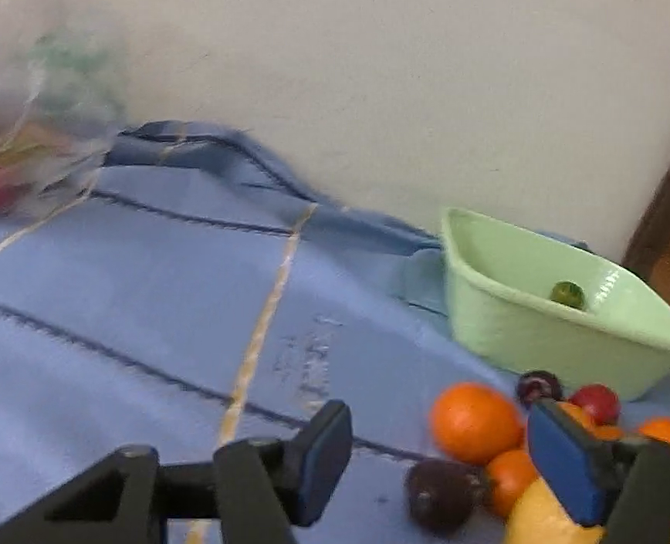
Give me the range from the camera to the surface at column 213, row 312. Measure in m. Digits only.

0.297

Q: distance between the surface at column 281, row 64 and the surface at column 525, row 305? Measure in m. Digits only.

0.265

Which is closest to the camera between the surface at column 620, row 529 and the surface at column 335, row 392?

surface at column 620, row 529

How far is the surface at column 525, row 305 from where the picture was taken? Measure in m. Digits only.

0.300

Quick one: depth of the surface at column 25, row 494? Measure in m. Digits only.

0.162

Pick the nearer of the surface at column 281, row 64 and the surface at column 15, row 84.

surface at column 15, row 84

Taking depth into account, what's the distance between the surface at column 620, row 529 and the surface at column 335, row 392? Measure in m. Digits only.

0.205

